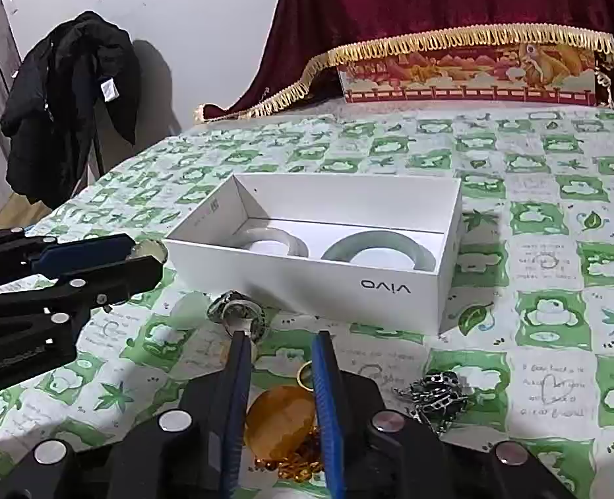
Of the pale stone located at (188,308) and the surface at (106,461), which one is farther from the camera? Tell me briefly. The pale stone located at (188,308), I'd say.
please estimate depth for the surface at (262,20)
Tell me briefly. Roughly 842 mm from the viewpoint.
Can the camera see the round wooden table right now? No.
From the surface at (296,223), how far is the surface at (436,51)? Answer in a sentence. They're about 369 mm apart.
